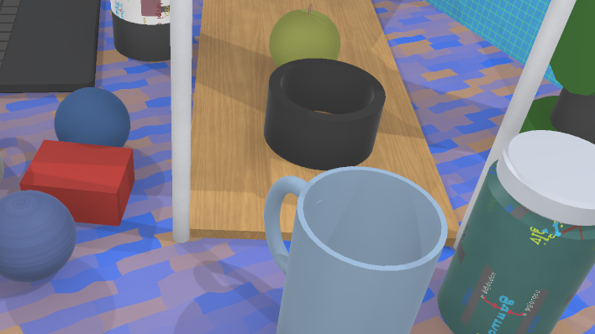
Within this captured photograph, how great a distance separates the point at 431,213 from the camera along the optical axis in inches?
12.73

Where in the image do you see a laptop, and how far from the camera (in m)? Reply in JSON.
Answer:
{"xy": [6, 20], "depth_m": 0.616}

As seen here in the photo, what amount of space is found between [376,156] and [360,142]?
3.5 centimetres

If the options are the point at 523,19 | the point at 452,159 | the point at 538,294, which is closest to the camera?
the point at 538,294

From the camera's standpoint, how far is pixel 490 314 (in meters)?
0.36

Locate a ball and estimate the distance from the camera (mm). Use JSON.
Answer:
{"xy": [92, 118], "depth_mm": 446}

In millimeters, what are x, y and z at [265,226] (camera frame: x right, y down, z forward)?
(-19, 37, 381)

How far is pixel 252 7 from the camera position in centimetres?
71.5

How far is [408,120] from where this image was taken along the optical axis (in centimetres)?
56.7

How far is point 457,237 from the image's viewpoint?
45.0cm

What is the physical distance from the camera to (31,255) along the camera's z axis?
1.157 ft

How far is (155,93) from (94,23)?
0.431 ft

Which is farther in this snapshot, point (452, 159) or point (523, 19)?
point (523, 19)

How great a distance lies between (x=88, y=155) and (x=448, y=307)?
10.50 inches

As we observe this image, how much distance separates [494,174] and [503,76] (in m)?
0.36

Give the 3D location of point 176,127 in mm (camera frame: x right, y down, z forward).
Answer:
(-72, -23, 366)

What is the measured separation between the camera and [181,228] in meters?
0.42

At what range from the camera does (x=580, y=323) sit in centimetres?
41.5
